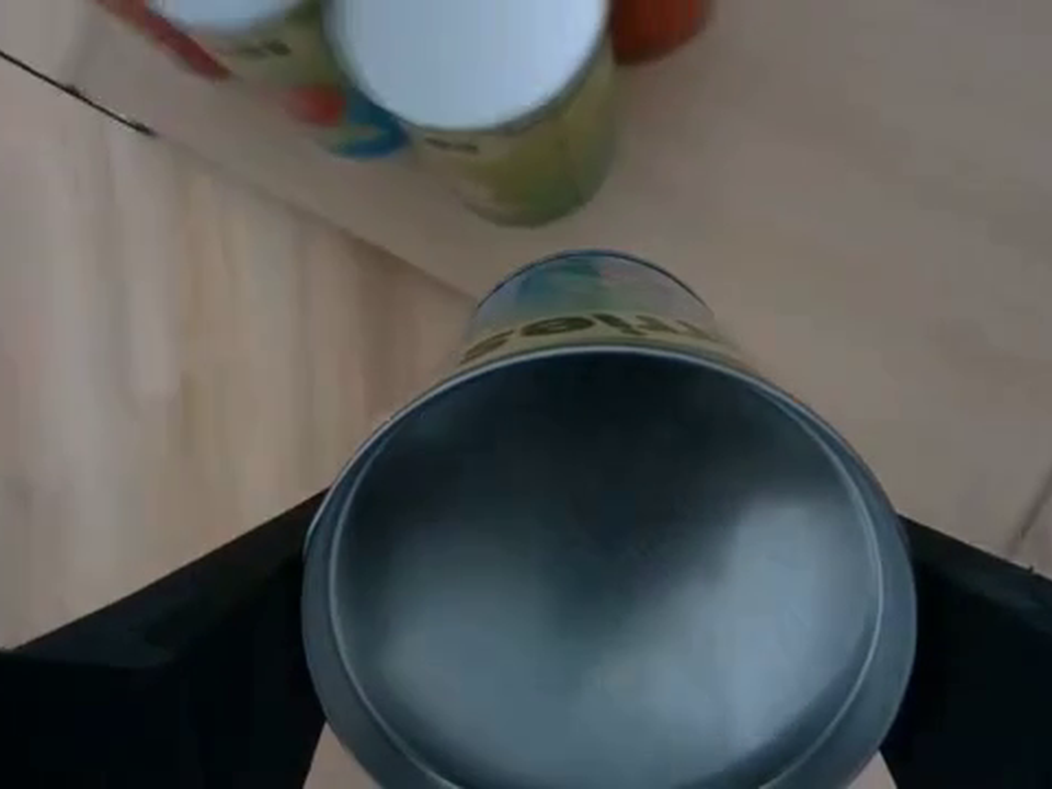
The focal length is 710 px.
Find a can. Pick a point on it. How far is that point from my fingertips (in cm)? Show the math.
Where the fingertips would meet: pixel (600, 525), depth ≈ 11.0 cm
Can: pixel (610, 588), depth ≈ 8.3 cm
Ahead = object depth − fingertip depth = 8.3 − 11.0 = -2.7 cm
Right of the fingertips ≈ -0.1 cm
Down from the fingertips ≈ 0.3 cm
Straight-line distance = √(ahead² + right² + down²) = √((-2.7)² + (-0.1)² + 0.3²) = 2.7 cm
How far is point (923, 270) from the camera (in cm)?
24.7
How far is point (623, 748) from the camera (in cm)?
8.3
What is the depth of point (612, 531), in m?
0.08
